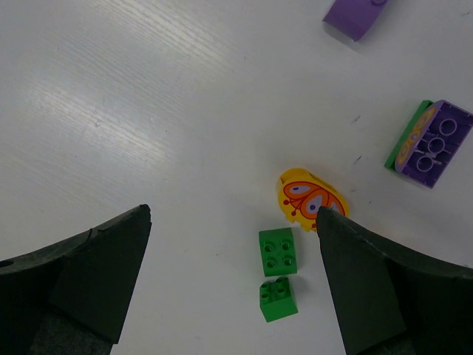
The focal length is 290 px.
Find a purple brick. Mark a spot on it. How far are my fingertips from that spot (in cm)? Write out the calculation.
Where the fingertips would meet: pixel (231, 212), depth ~ 14.9 cm
Purple brick: pixel (440, 129), depth ~ 22.4 cm
Ahead = object depth - fingertip depth = 22.4 - 14.9 = 7.5 cm
Right of the fingertips ~ 16.0 cm
Down from the fingertips ~ -5.4 cm
Distance = sqrt(ahead**2 + right**2 + down**2) = sqrt(7.5**2 + 16.0**2 + (-5.4)**2) = 18.5 cm
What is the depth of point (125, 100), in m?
0.26
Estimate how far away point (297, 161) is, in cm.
26.6
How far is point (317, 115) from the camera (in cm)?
25.6
